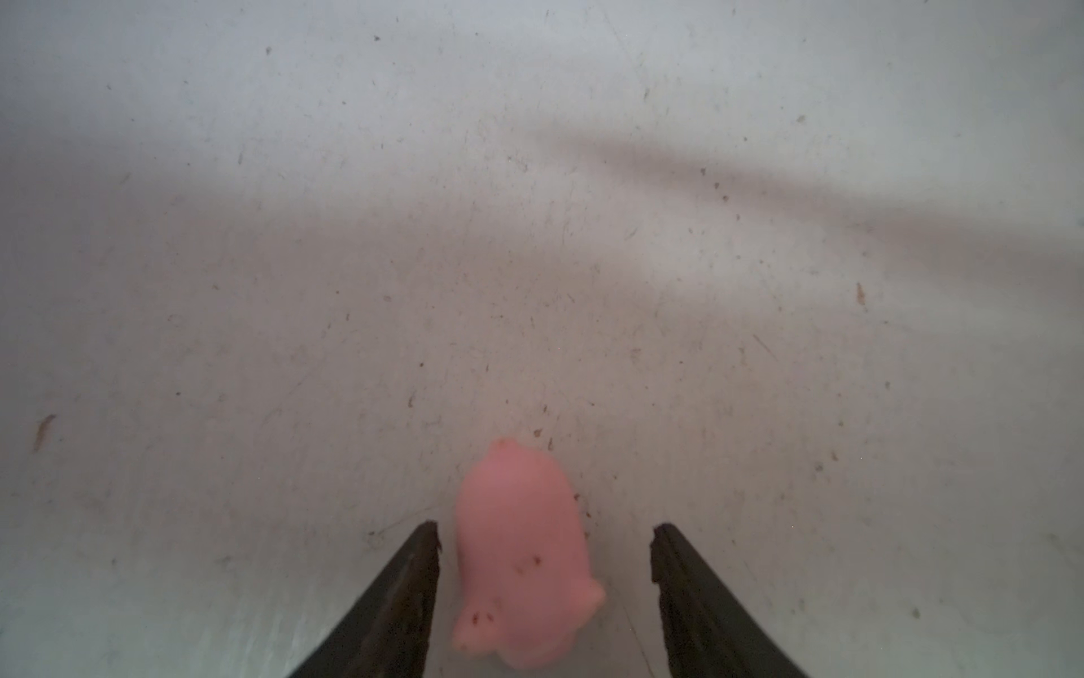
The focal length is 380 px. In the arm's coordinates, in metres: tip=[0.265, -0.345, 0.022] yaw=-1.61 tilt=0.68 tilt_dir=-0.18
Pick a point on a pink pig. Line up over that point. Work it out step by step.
Pink pig: pixel (532, 594)
Spot straight below the gripper: (544, 546)
Gap right in the picture ≈ -0.004 m
Gap up in the picture ≈ -0.005 m
Picture right, in the arm's axes = (cos(yaw), sin(yaw)) = (cos(-1.61), sin(-1.61)) = (-0.039, -0.999)
Picture up, in the arm's axes = (-sin(yaw), cos(yaw)) = (0.999, -0.039)
Move = gap right × picture right + gap up × picture up = -0.004 × (-0.039, -0.999) + (-0.005) × (0.999, -0.039) = (-0.005, 0.004) m
Goal = tip + move = (0.265, -0.345) + (-0.005, 0.004) = (0.260, -0.341) m
Distance to move = √((-0.005)² + 0.004²) = 0.006 m
Already lined up (within 0.02 m)? 0.006 < 0.02, so yes
